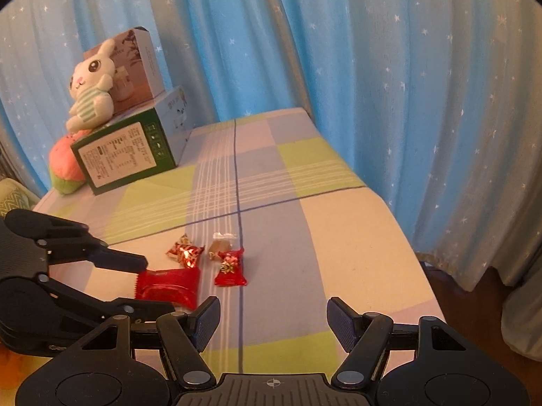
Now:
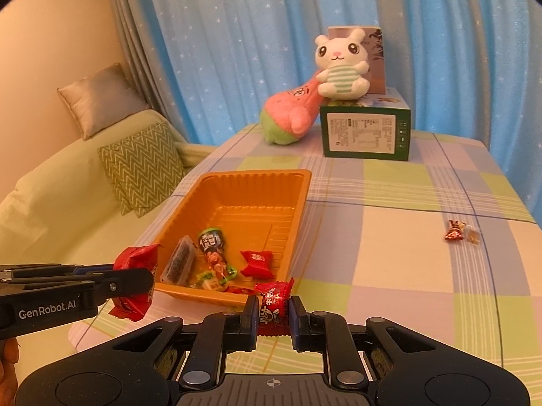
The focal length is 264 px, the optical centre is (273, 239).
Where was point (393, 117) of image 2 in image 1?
[138, 124]
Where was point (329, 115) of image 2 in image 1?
[80, 150]
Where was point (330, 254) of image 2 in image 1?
hidden
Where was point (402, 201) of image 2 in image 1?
[141, 227]
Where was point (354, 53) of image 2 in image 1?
[95, 70]
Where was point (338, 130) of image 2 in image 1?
[94, 162]
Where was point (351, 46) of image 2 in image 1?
[92, 64]
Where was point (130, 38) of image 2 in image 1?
out of view
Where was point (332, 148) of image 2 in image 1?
[97, 184]
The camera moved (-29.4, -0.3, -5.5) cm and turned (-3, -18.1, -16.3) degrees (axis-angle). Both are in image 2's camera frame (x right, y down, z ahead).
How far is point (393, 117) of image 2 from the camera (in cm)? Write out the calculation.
Same point in image 1: (138, 124)
Lens distortion: too large to triangulate
Estimated depth ≈ 47.2 cm
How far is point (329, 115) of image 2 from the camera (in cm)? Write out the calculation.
Same point in image 1: (80, 150)
Lens distortion: too large to triangulate
Estimated depth ≈ 51.9 cm
